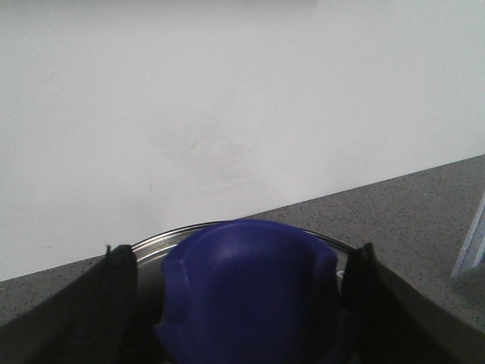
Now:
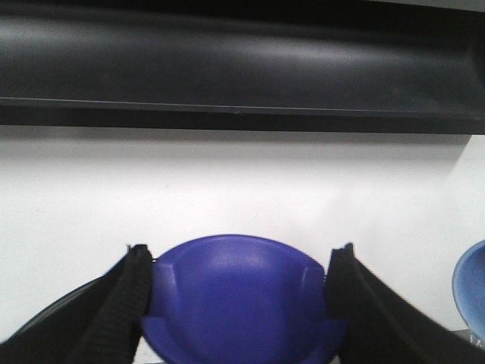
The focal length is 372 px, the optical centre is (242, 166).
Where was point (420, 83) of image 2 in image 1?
out of view
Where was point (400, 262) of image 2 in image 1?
[268, 121]
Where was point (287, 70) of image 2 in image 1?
out of view
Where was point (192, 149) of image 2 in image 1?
out of view
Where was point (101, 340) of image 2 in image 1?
on the gripper
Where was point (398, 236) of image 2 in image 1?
[262, 90]
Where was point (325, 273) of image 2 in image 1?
on the gripper
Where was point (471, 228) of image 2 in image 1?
[346, 72]
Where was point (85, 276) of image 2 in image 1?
out of view
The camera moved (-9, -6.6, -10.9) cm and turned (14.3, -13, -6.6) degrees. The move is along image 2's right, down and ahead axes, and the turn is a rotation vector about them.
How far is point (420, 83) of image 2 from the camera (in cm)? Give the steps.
Match in image 1: out of view, so can't triangulate
Depth ≈ 39.0 cm
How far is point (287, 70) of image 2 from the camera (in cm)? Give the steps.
Match in image 1: out of view, so can't triangulate
Depth ≈ 35.8 cm
